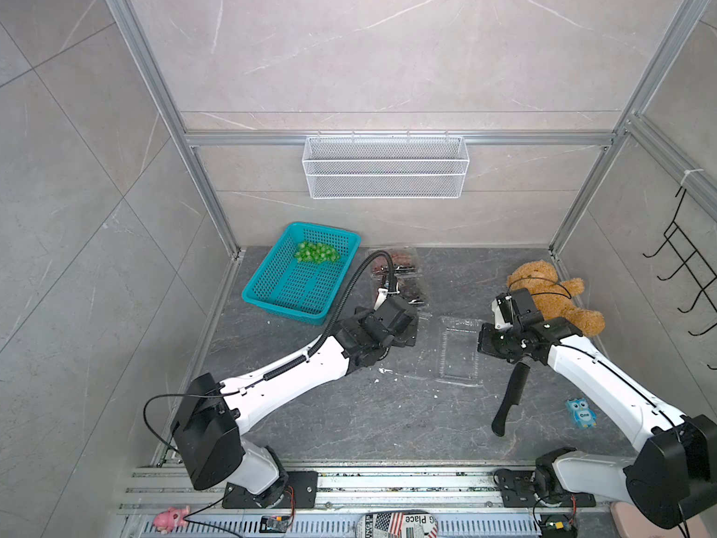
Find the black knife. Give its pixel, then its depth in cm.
(498, 426), 83.8 cm
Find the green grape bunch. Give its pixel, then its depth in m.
(314, 252), 1.155 m
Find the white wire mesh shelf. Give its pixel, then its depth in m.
(330, 172), 0.955 m
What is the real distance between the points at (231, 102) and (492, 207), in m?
0.837
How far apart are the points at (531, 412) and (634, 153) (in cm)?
74.2
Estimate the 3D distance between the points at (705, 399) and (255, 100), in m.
1.242
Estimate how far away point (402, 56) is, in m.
0.788
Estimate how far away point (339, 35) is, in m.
0.757
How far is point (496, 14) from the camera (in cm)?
73.3
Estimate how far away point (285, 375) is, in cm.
47.2
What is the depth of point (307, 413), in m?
0.863
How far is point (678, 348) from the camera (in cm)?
78.5
